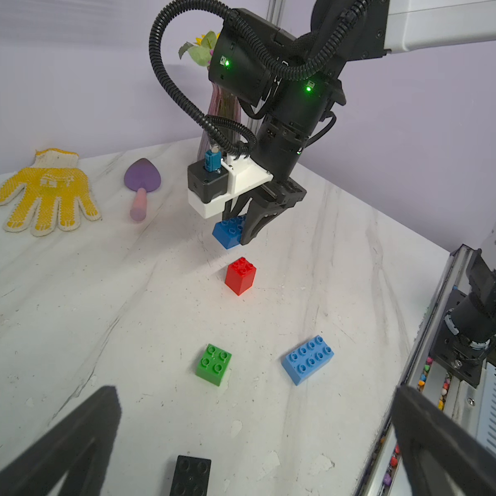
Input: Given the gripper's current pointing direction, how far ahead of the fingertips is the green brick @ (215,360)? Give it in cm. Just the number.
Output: 17.6
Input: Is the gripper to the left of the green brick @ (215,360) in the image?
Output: no
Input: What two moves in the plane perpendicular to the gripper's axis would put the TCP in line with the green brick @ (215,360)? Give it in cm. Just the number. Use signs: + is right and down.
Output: -5.5, 17.8
